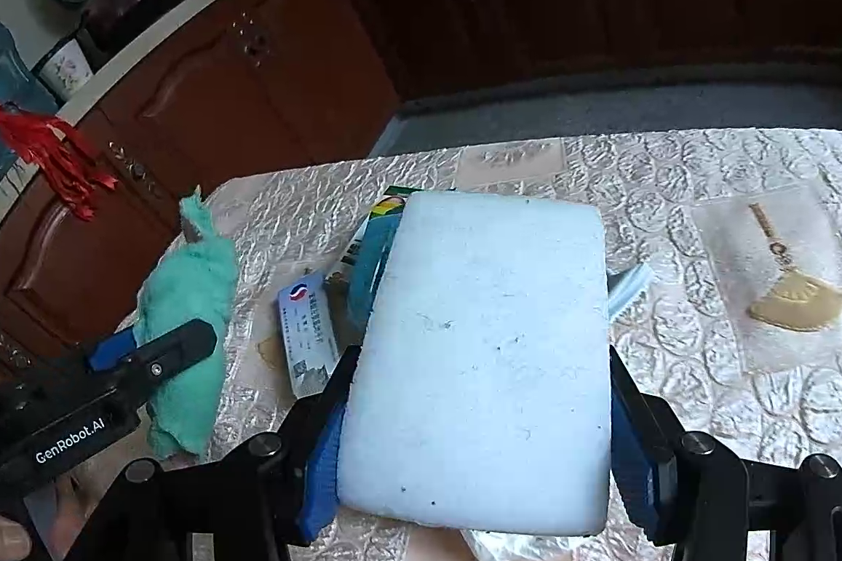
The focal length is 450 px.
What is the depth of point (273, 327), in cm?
36.8
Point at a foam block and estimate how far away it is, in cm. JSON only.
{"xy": [477, 411], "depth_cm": 8.8}
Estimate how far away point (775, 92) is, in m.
1.065
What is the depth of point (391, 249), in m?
0.113
